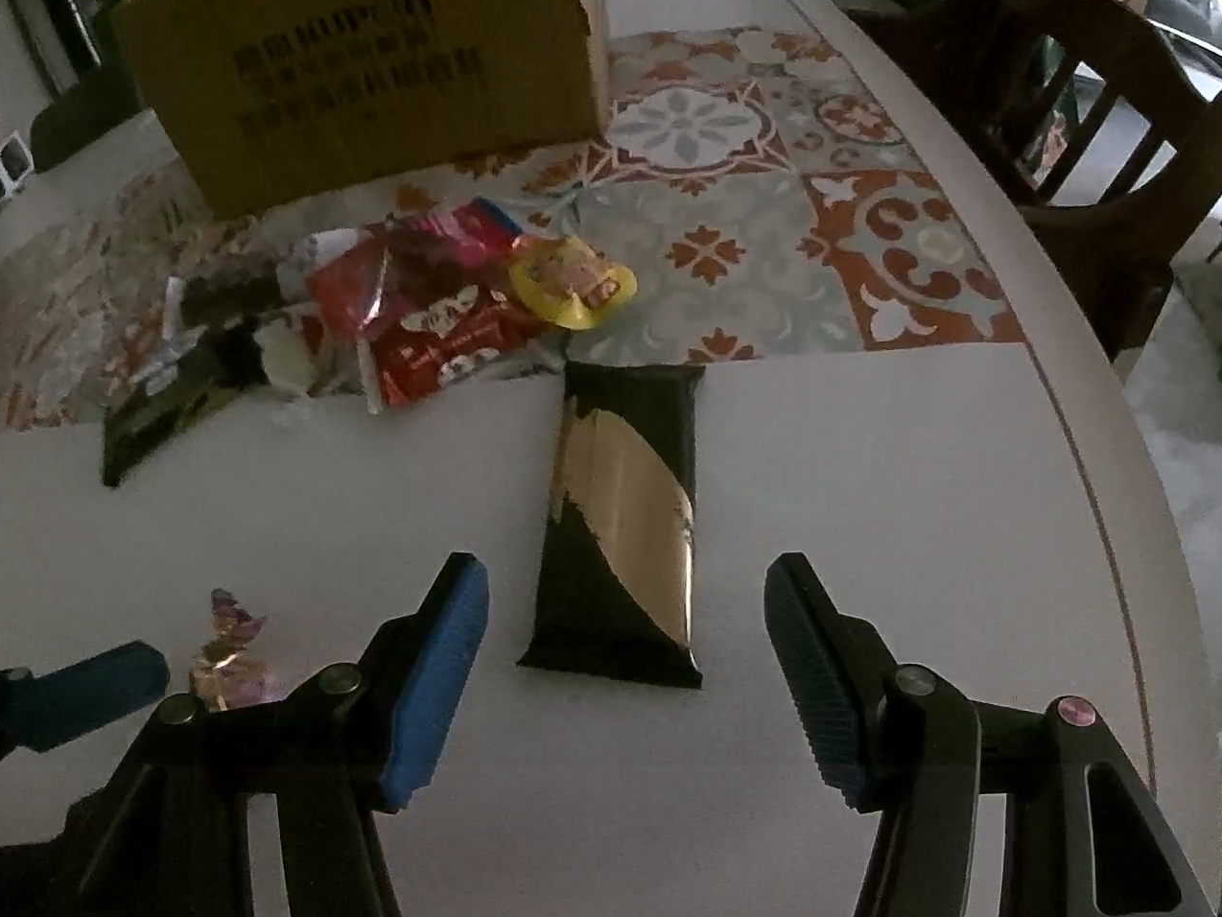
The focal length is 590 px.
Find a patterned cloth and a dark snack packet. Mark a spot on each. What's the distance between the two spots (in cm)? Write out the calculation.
Patterned cloth: pixel (759, 192), depth: about 22.1 cm
Dark snack packet: pixel (615, 576), depth: about 12.9 cm
Gap in the image plane: about 13.5 cm
Depth gap = 22.1 - 12.9 = 9.2 cm
Total distance = sqrt(gap in the image plane^2 + depth gap^2) = sqrt(13.5^2 + 9.2^2) = 16.3 cm
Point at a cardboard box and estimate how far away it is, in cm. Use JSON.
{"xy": [417, 14], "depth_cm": 19.3}
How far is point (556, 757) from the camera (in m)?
0.117
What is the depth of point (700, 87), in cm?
28.1
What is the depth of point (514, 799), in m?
0.111
